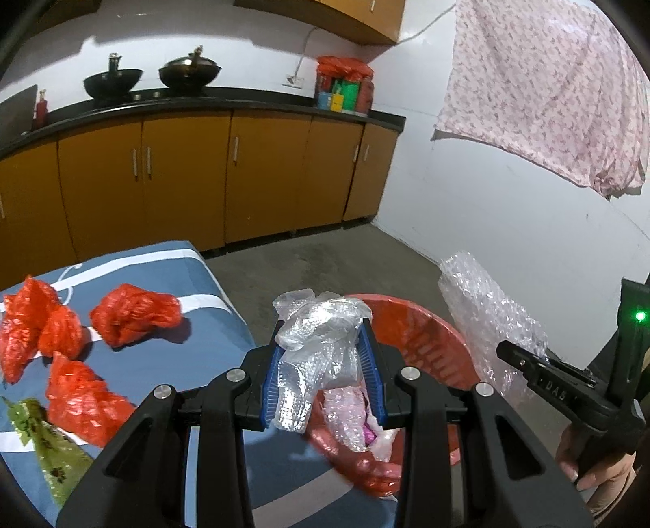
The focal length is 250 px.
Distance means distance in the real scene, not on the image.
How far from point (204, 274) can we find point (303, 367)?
0.318 meters

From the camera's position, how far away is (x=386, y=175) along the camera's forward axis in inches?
65.21

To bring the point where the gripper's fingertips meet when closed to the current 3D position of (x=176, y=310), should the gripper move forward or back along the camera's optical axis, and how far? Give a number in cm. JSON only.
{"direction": "forward", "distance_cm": 9.8}

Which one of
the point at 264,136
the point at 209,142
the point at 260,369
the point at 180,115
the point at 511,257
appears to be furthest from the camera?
the point at 511,257

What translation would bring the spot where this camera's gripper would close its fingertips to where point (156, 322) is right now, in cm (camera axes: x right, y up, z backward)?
(-17.5, -2.6, -8.2)

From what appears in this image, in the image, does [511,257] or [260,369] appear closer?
[260,369]

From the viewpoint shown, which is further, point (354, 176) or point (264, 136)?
point (354, 176)

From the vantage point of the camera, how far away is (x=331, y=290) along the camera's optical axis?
3.817 ft

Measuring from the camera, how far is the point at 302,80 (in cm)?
141.3

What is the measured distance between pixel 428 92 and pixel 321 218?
111.9 cm

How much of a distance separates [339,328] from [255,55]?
1728 mm

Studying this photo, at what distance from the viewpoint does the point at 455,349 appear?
0.330 m

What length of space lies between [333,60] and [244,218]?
1.298m

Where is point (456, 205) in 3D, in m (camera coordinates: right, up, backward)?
(0.806, 0.362, -1.360)

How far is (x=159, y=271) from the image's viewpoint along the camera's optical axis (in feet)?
1.050

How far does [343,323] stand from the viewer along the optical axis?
11.0 centimetres

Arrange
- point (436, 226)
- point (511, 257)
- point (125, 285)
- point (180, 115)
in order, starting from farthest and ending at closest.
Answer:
1. point (436, 226)
2. point (511, 257)
3. point (180, 115)
4. point (125, 285)

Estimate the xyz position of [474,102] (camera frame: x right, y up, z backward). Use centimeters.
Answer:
(91.0, 98.4, -108.3)

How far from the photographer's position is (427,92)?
1.254 meters

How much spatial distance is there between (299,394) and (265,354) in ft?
0.074

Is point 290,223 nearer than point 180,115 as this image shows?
No

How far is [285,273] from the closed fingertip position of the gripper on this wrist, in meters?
1.083

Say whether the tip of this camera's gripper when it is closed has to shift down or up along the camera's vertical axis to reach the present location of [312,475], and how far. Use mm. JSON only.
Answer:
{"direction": "down", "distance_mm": 144}

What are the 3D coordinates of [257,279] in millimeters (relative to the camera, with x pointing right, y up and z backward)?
(-311, -71, -1126)

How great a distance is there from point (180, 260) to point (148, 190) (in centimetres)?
69.5

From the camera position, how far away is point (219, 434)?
4.9cm

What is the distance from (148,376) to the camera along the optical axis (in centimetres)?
19.2
